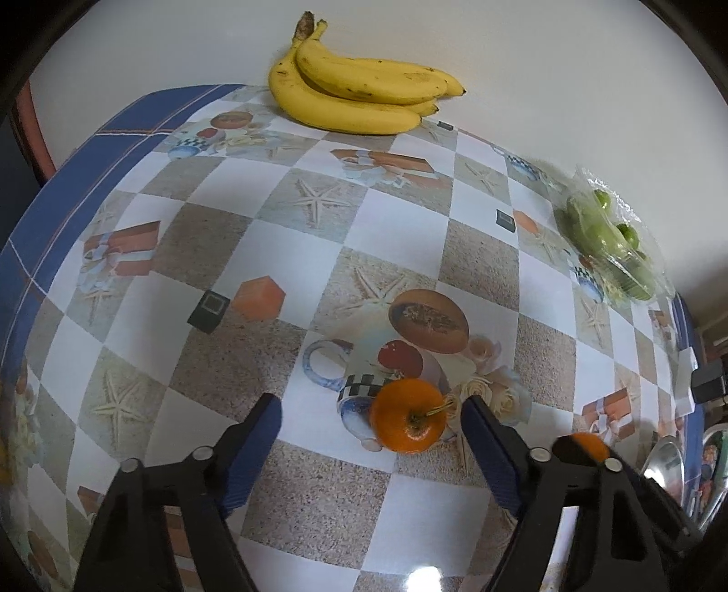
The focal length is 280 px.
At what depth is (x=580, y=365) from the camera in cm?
17.9

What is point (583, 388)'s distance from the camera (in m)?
0.172

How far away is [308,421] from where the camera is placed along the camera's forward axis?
0.136m

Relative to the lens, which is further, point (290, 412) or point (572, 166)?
point (572, 166)

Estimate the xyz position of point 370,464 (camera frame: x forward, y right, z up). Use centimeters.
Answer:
(13.2, 0.1, -7.5)

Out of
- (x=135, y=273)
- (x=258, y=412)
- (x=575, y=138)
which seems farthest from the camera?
(x=575, y=138)

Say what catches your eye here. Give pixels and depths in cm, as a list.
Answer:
- stem [437, 409]: 11.5 cm

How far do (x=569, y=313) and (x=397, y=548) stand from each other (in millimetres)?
220

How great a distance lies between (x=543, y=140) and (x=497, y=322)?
292 mm

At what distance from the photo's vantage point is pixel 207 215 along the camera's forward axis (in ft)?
0.556

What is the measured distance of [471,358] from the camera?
0.541ft

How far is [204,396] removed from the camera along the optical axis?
0.128 meters

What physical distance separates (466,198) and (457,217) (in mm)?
31

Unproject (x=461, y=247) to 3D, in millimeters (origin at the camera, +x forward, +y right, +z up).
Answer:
(196, 69, 55)

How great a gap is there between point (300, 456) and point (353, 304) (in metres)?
0.091

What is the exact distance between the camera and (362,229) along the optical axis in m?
0.186

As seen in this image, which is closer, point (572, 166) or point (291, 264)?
point (291, 264)

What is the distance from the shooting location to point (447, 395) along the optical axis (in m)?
0.154
